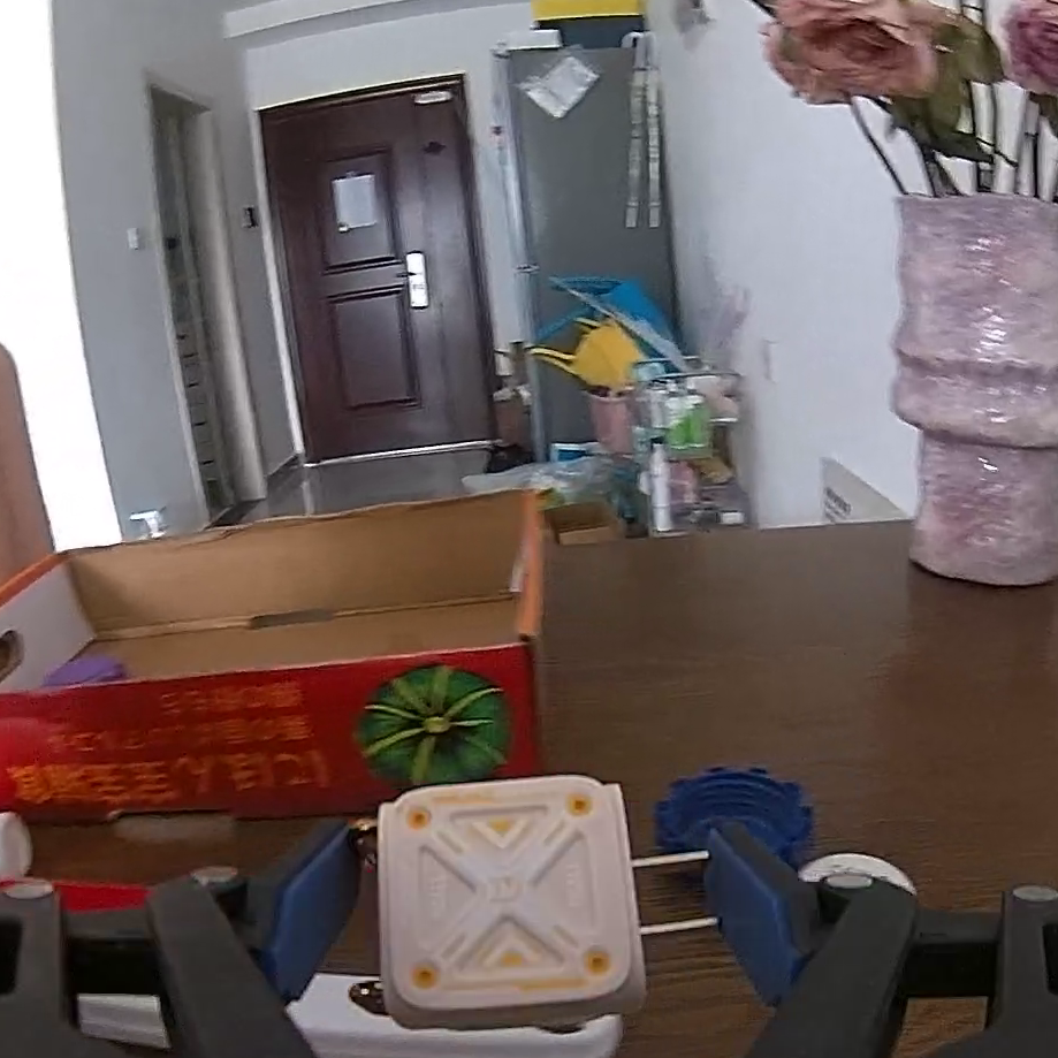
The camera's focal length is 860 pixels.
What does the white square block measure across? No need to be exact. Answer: 0.04 meters
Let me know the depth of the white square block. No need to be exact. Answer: 0.12 meters
